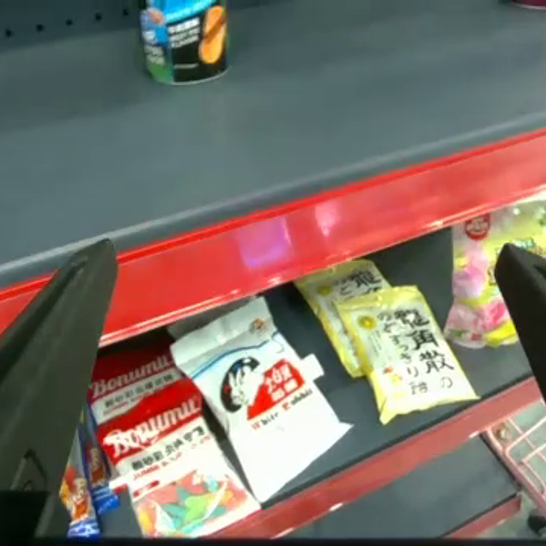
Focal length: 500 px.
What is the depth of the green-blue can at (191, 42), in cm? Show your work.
Actual span ≈ 6.1 cm
Edges: (141, 42), (226, 42)
Span in pixels = 226 − 141 = 85 px
Depth = focal length × actual span ÷ span in pixels = 500 × 6.1 ÷ 85 = 35.9 cm
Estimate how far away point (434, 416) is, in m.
0.63
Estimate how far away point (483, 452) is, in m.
1.00
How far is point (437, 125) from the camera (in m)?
0.30
